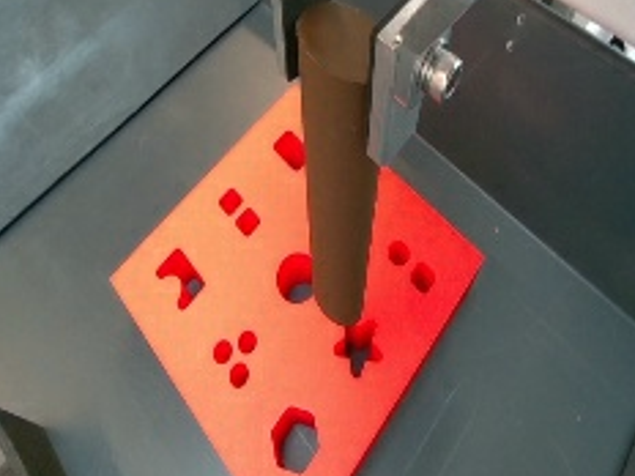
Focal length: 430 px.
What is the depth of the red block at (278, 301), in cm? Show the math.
Actual size ≈ 22.7 cm
Opposite edges: (178, 208), (392, 407)
Size in the image = √((392 - 178)² + (407 - 208)²) = 292 px
Distance = focal length × actual size / size in the image = 430 × 22.7 / 292 = 33.4 cm
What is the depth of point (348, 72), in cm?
13.2
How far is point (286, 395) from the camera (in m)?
0.32
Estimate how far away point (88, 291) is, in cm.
41.7
